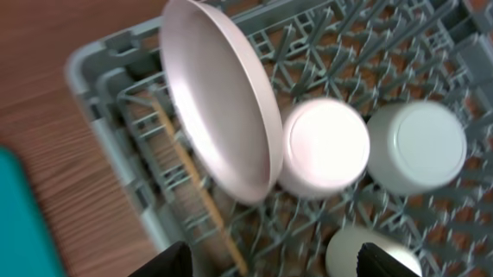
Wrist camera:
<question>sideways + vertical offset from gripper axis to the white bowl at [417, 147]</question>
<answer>To center the white bowl at [417, 147] on the tool axis, the gripper moves 15.6 cm to the right and 4.9 cm down.</answer>
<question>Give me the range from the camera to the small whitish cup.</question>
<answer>The camera sees the small whitish cup at a depth of 29.6 cm.</answer>
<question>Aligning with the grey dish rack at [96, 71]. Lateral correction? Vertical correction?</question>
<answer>The end effector points straight at the grey dish rack after shifting 18.5 cm to the left and 3.0 cm up.</answer>
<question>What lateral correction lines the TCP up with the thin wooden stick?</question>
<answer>Centering the tool tip on the thin wooden stick calls for a sideways translation of 8.3 cm to the left.</answer>
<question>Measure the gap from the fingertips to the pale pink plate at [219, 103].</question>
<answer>The distance separating the pale pink plate from the fingertips is 20.6 cm.</answer>
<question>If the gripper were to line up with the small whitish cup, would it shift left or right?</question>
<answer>With the gripper as reference, the small whitish cup sits to the right.</answer>
